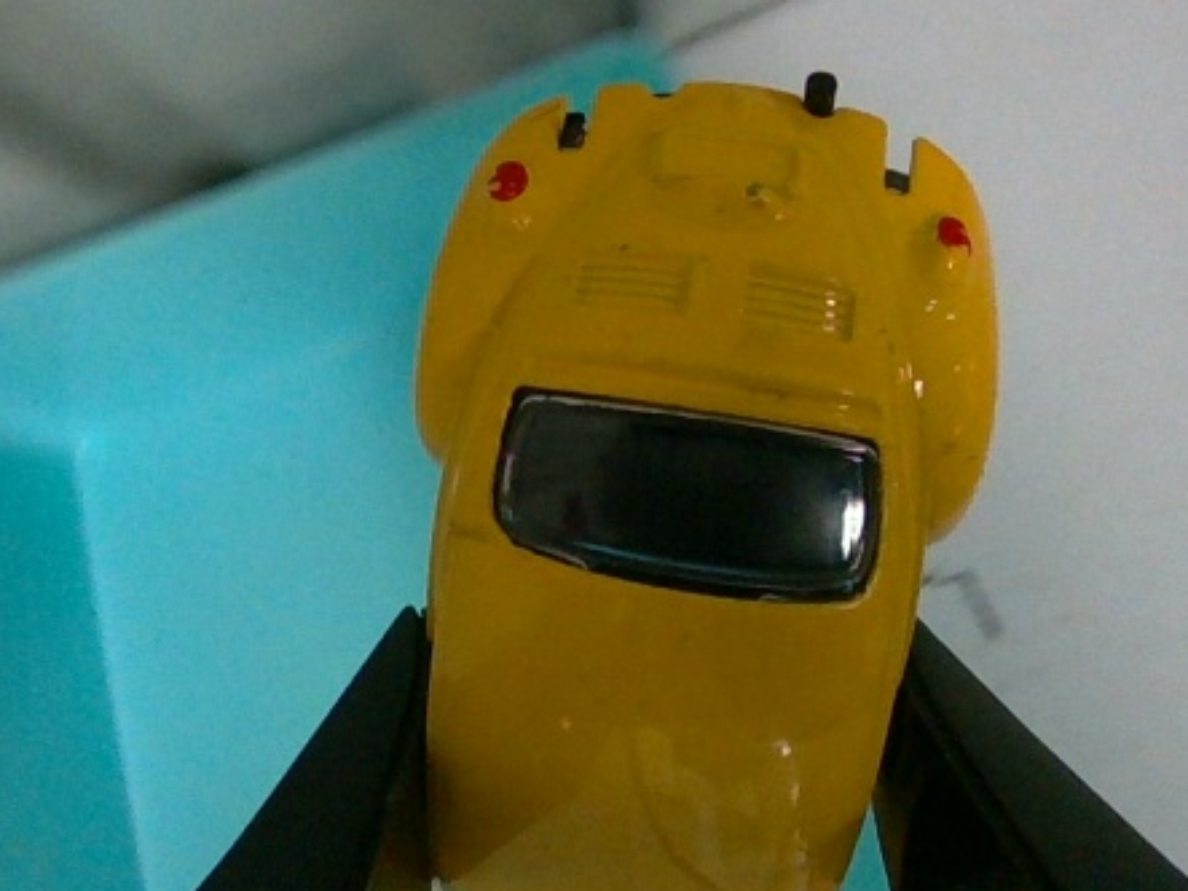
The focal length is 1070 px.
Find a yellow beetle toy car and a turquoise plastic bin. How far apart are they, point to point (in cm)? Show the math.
Yellow beetle toy car: pixel (709, 374), depth ≈ 7.5 cm
Turquoise plastic bin: pixel (119, 487), depth ≈ 36.5 cm
Offset across the image ≈ 15.7 cm
Depth offset = 36.5 − 7.5 = 29.0 cm
Straight-line distance = √(offset across the image² + depth offset²) = √(15.7² + 29.0²) = 33.0 cm
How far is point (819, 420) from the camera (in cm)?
7.3
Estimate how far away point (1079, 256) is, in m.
0.31
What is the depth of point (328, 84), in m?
0.28
